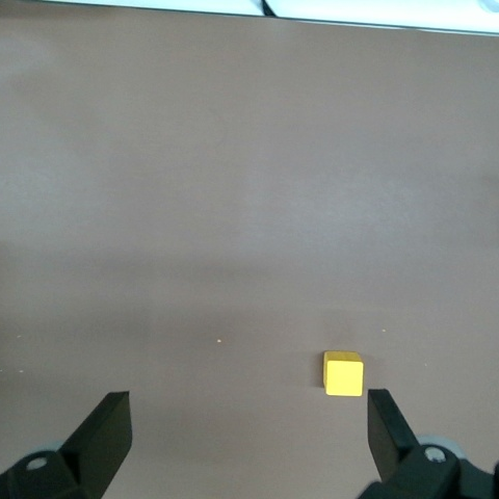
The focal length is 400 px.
Q: How far in front of the end effector tip, along its axis, is the block (mm)? Just the number.
A: 377
Q: The block, left or right of the fingertips, and how much (mm)? Just the number. Count right as positive.
A: 108
